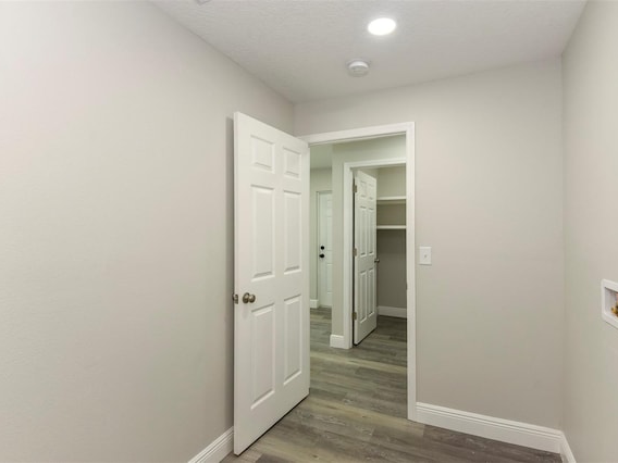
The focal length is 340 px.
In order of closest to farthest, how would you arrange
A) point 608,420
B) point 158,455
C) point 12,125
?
point 12,125
point 608,420
point 158,455

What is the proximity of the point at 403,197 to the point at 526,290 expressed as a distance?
261 centimetres

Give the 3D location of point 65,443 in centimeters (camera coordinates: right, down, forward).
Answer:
(-92, 80, 128)

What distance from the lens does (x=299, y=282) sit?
2.64 meters

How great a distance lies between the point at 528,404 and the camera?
216cm

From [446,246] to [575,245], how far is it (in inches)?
28.4

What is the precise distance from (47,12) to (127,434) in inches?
67.8

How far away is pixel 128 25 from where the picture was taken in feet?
4.96

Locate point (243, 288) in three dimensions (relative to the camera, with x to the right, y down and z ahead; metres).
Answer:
(-0.40, 0.35, 2.07)

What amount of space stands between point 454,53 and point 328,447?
2.56m

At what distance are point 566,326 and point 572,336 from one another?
0.53 feet

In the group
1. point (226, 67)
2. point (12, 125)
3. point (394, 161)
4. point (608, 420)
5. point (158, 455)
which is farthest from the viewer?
point (394, 161)

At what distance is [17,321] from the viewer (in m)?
1.14

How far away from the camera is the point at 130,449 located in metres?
1.52

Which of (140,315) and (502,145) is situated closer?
(140,315)

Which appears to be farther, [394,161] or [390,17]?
[394,161]

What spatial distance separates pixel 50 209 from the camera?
1229mm

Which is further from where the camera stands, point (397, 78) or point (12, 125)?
point (397, 78)

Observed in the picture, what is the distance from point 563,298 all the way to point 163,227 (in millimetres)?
2353

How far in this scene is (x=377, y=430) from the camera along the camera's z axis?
2329 mm

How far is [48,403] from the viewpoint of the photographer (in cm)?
123

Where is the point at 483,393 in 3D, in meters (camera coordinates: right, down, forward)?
(1.17, 1.09, 2.27)

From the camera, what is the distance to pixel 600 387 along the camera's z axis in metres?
1.45
